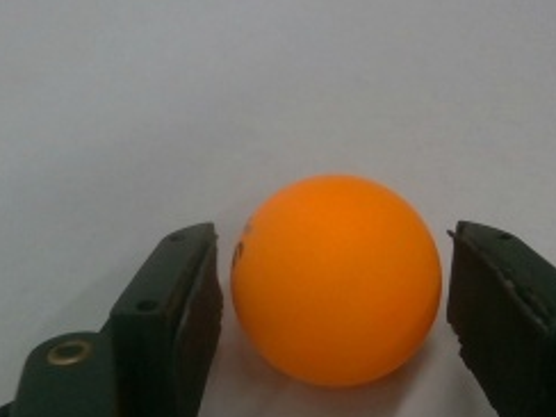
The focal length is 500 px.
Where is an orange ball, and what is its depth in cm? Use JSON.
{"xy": [333, 276], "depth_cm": 8.2}
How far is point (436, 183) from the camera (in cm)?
14.1
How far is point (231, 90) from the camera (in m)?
0.15
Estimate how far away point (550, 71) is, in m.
0.17
